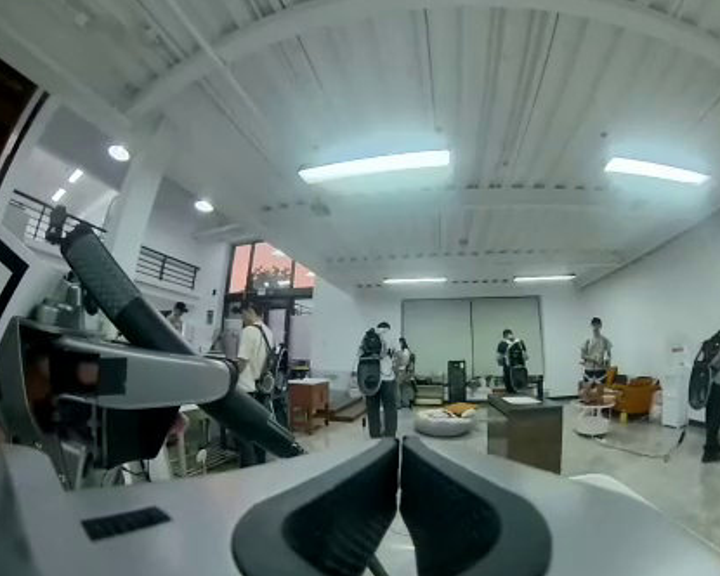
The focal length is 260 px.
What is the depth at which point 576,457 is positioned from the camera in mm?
1873

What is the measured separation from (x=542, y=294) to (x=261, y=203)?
559.6 centimetres

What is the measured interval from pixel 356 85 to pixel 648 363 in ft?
17.187

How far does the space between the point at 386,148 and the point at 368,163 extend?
0.424 metres

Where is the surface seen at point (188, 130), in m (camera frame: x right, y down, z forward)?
(-1.513, -1.361, 1.986)

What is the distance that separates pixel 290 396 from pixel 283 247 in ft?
7.267

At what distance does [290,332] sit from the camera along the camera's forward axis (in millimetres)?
6757

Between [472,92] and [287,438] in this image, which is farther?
[472,92]

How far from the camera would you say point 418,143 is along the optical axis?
2.074 m

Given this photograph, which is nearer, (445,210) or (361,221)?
(445,210)

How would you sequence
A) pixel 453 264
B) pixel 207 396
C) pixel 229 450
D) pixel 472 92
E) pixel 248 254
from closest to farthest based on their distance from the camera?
pixel 207 396, pixel 472 92, pixel 229 450, pixel 453 264, pixel 248 254

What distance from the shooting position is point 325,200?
118.64 inches

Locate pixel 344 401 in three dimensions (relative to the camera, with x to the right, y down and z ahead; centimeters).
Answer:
(-36.6, 230.9, 510.8)

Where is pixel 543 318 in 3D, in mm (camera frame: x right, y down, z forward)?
(3939, 600, 4784)

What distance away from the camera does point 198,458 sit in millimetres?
1847

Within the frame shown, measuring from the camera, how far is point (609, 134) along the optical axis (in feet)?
4.710

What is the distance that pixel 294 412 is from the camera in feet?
12.298

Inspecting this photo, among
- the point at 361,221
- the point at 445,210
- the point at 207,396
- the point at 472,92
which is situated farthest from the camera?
the point at 361,221

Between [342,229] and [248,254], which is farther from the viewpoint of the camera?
[248,254]

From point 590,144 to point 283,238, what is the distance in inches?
146.13

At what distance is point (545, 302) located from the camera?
485.6 cm

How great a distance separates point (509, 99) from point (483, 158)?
0.651 m

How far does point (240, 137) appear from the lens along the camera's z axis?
2.109 m
